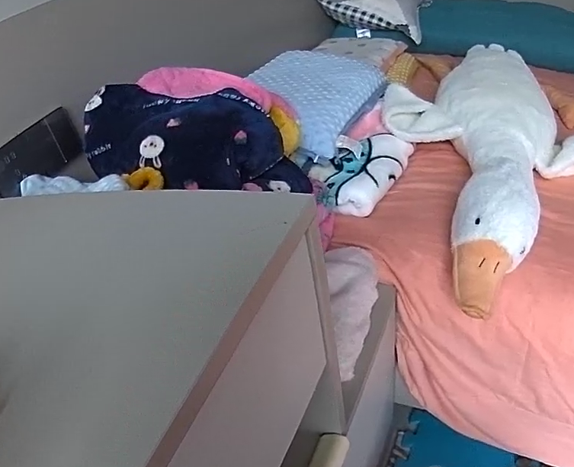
(1) The grey cabinet at [114, 316] — depth, in centimetres? Digits only.
Solution: 27.7
(2) The spot at pixel [216, 170] — depth, in centimetres? Digits only.
Solution: 56.4
(3) The white goose plush at [495, 148] — depth, in centimetres? Digits only.
Solution: 77.8
(4) The spot at pixel [434, 351] — depth, in centimetres? Digits only.
Solution: 73.4
(5) The spot at pixel [395, 206] — depth, in centimetres? Digits only.
Solution: 80.2
(6) The spot at pixel [23, 323] — depth, in centimetres? Digits only.
Solution: 29.0
